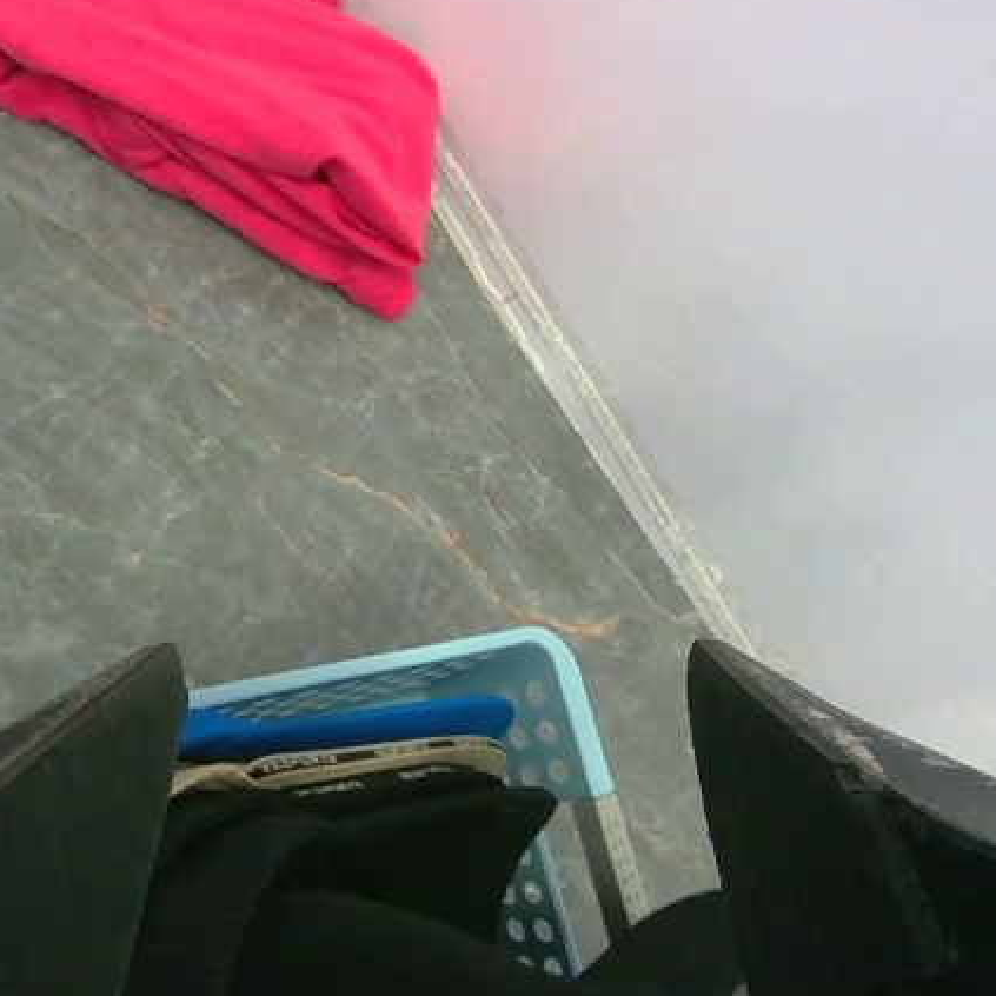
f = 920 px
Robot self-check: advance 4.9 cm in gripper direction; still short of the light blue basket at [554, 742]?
yes
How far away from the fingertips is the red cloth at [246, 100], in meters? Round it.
0.31 m
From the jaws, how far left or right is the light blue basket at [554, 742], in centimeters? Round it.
right 4 cm
